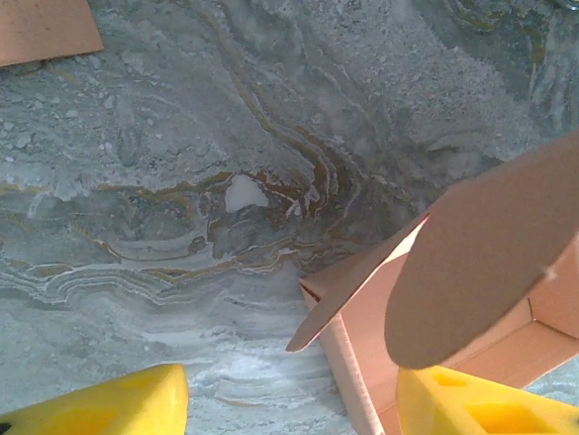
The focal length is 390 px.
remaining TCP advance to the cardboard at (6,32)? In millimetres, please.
Around 93 millimetres forward.

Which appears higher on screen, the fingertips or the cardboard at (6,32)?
In the image, the cardboard at (6,32) appears higher than the fingertips.

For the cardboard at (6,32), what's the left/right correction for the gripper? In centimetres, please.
From here, 10.7 centimetres left.

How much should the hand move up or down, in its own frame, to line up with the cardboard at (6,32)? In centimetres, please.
You'd move 7.9 centimetres up.

